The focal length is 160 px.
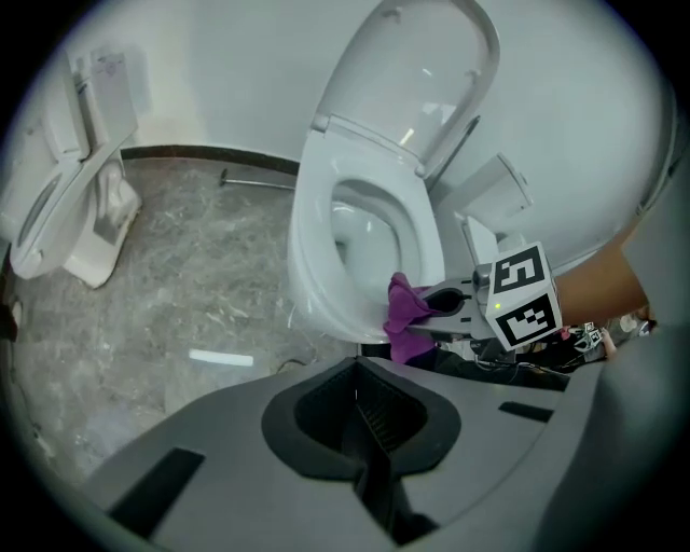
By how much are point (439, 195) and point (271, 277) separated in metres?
1.144

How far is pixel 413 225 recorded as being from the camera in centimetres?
41.8

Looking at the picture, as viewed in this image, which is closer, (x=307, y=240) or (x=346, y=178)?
(x=307, y=240)

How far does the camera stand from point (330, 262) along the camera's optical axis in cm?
26.1

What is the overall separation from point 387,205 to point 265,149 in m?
0.774

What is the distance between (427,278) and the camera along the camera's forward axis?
1.160ft

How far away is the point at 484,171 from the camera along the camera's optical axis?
541mm

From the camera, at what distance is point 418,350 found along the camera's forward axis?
233mm

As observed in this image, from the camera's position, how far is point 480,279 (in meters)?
0.160

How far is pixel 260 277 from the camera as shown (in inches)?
24.70

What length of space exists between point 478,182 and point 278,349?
1114 millimetres

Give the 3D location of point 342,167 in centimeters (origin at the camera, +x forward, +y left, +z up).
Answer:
(34.6, 2.0, 25.8)

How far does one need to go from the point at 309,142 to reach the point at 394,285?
378mm

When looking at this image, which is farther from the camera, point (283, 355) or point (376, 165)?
point (283, 355)

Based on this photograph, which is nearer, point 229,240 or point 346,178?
point 346,178

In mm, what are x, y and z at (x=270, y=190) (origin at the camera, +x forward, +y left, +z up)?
(779, 439, 468)

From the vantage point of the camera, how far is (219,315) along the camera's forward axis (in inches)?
20.27

